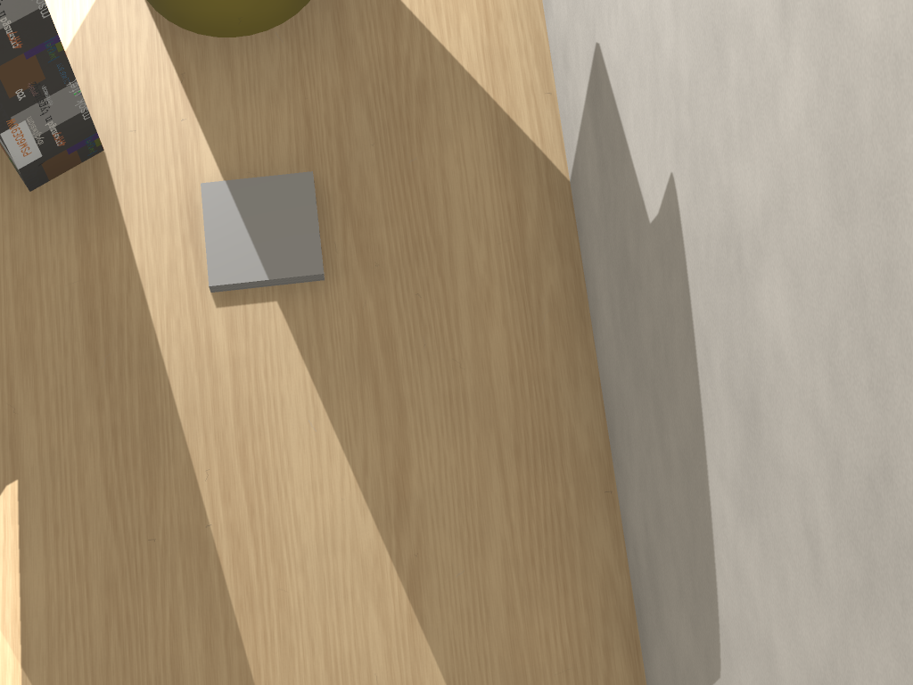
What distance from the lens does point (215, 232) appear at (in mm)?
674

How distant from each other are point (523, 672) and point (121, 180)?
26.6 cm

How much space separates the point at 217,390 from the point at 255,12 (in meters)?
0.168

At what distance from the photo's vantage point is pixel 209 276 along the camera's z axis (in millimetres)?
667

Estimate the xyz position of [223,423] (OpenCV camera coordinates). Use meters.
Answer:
(-0.094, 0.032, 0.652)

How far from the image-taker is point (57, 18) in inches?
28.21

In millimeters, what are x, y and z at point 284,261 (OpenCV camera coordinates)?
(-71, -33, 670)

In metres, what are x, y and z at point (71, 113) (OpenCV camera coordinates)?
(-0.155, -0.092, 0.655)

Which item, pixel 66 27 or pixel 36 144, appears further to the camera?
pixel 66 27

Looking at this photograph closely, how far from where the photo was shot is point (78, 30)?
71.4cm

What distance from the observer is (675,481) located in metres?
0.517

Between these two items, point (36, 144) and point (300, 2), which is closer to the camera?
point (36, 144)

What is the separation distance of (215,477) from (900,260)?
0.407 metres

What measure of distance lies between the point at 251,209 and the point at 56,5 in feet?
0.449

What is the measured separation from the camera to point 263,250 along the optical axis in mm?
671

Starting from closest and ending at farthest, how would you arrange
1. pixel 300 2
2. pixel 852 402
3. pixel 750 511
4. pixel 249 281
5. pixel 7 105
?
pixel 852 402, pixel 750 511, pixel 7 105, pixel 249 281, pixel 300 2

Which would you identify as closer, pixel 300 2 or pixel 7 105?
pixel 7 105

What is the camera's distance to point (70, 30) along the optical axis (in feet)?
2.344

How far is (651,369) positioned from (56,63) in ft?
0.851

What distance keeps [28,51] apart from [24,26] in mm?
16

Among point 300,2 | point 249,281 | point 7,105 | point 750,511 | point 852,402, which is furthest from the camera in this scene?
point 300,2

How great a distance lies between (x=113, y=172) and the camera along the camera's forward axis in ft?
2.265

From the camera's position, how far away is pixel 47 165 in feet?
2.219
